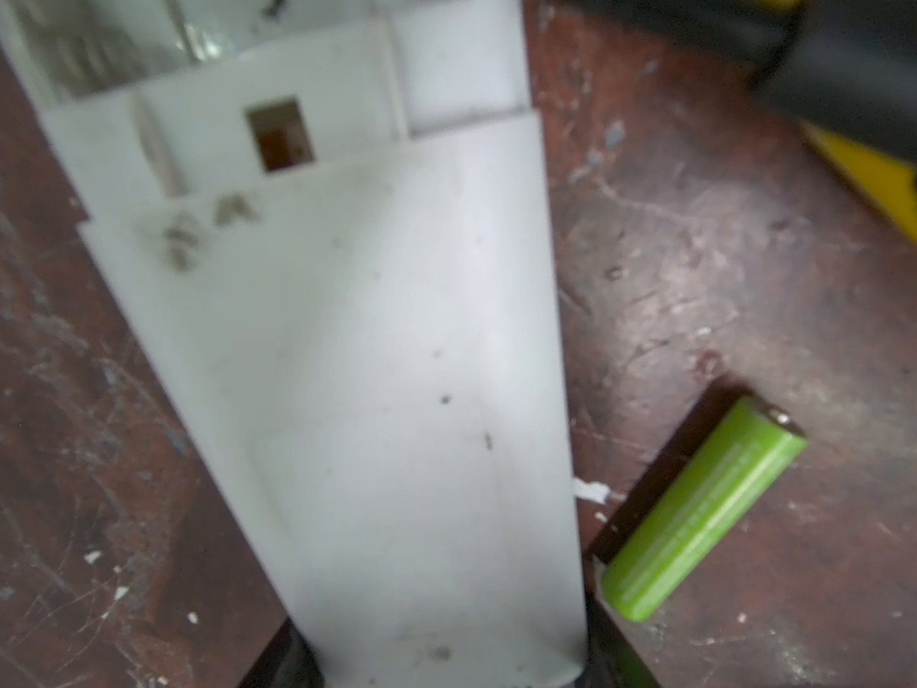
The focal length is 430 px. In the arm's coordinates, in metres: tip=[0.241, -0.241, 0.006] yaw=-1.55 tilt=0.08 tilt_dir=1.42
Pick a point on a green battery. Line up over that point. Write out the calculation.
Green battery: at (756, 441)
Spot straight below the gripper: (451, 629)
Error right in the picture ~ 0.045 m
Error up in the picture ~ 0.052 m
Picture right, in the arm's axes = (cos(yaw), sin(yaw)) = (cos(-1.55), sin(-1.55)) = (0.021, -1.000)
Picture up, in the arm's axes = (-sin(yaw), cos(yaw)) = (1.000, 0.021)
Move = error right * picture right + error up * picture up = 0.045 * (0.021, -1.000) + 0.052 * (1.000, 0.021) = (0.053, -0.044) m
Goal = tip + move = (0.241, -0.241) + (0.053, -0.044) = (0.294, -0.285) m
Distance to move = sqrt(0.053**2 + (-0.044)**2) = 0.069 m
Lined up before moving (within 0.02 m)? 0.069 >= 0.02, so no
